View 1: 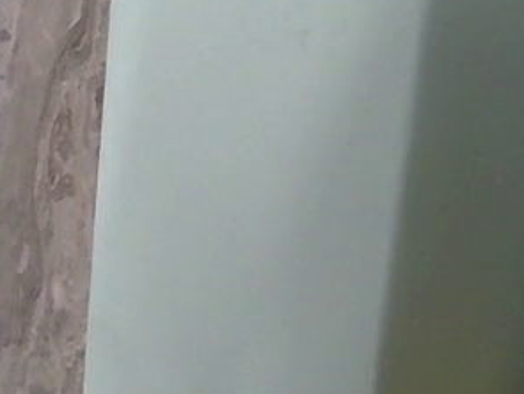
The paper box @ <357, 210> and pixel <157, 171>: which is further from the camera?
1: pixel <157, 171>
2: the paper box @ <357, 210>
1
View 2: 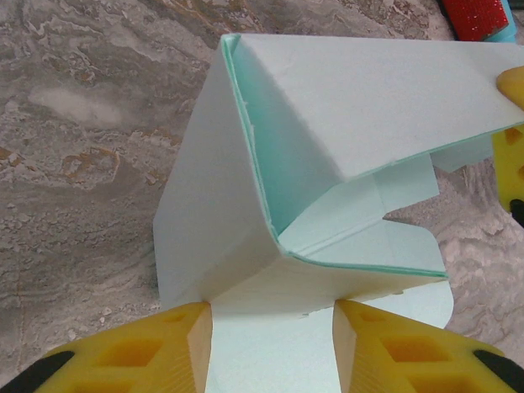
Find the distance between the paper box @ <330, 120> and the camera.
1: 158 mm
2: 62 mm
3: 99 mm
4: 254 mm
2
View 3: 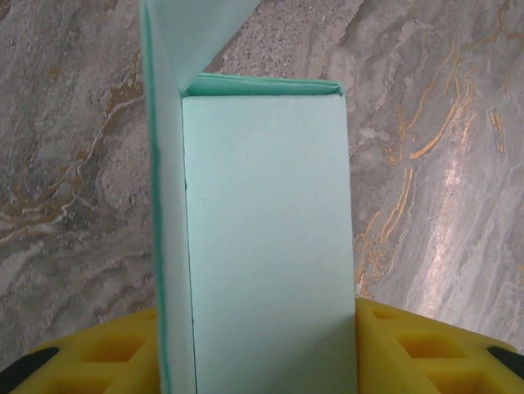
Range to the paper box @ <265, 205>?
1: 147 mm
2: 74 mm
2
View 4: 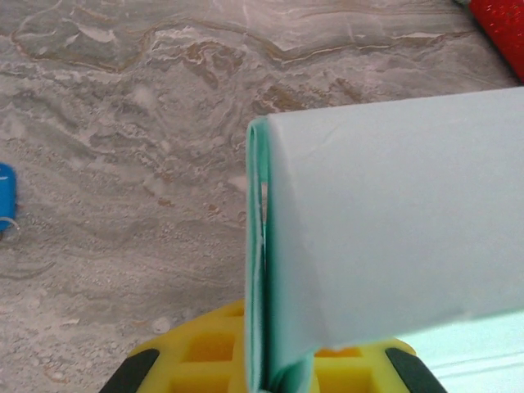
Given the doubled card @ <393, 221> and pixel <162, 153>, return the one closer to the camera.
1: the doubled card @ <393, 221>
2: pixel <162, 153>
1
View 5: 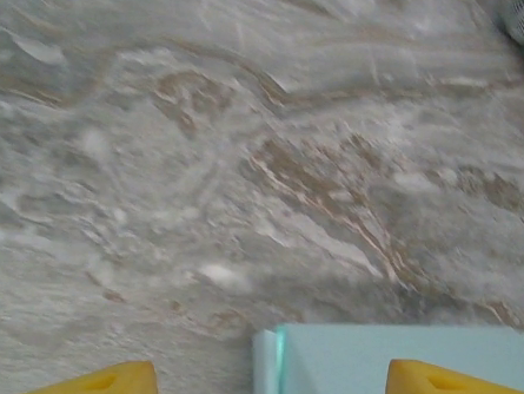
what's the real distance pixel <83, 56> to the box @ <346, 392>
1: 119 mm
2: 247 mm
2
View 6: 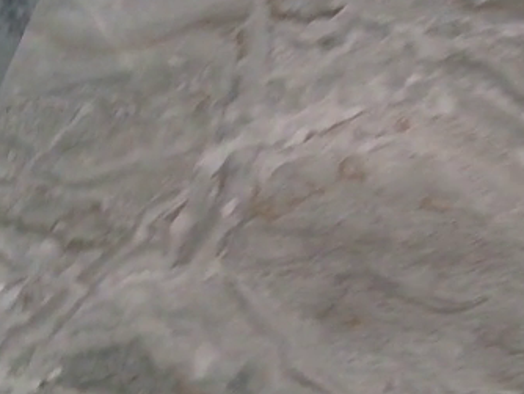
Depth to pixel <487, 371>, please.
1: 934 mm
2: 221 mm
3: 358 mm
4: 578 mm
2
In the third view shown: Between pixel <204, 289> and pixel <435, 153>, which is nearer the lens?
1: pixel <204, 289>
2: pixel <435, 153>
1
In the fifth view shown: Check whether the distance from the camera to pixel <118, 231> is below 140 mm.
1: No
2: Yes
1
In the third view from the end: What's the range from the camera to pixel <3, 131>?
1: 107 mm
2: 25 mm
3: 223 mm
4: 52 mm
3
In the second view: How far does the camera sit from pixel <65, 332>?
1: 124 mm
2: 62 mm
1
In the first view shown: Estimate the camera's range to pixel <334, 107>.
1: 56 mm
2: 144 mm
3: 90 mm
3
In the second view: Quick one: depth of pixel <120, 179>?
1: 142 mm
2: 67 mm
1
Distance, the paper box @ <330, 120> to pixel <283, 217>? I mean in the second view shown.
20 mm
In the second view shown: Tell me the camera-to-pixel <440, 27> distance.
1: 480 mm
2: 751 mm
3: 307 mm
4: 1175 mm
3
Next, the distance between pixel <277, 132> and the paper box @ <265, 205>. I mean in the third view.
17 mm
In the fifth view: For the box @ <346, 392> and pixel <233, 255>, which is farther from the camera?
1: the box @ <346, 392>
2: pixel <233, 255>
2
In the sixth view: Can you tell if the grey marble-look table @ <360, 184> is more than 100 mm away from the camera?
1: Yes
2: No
1
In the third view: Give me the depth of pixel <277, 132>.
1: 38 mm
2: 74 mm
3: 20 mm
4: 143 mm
2
